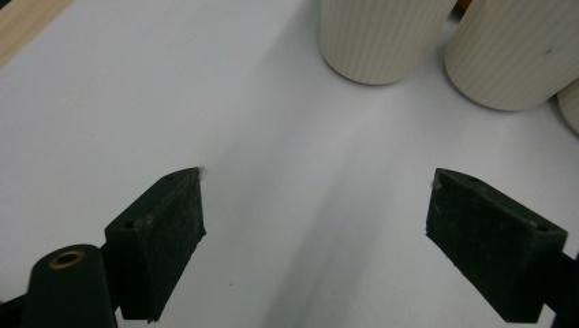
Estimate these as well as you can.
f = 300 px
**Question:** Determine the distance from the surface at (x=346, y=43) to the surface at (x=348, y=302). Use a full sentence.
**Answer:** The 3D distance between the surface at (x=346, y=43) and the surface at (x=348, y=302) comes to 0.171 m.

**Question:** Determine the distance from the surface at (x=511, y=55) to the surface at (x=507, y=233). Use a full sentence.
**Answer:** The 3D distance between the surface at (x=511, y=55) and the surface at (x=507, y=233) comes to 0.168 m.

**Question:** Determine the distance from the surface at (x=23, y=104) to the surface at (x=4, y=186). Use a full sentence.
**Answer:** The 3D distance between the surface at (x=23, y=104) and the surface at (x=4, y=186) comes to 0.070 m.

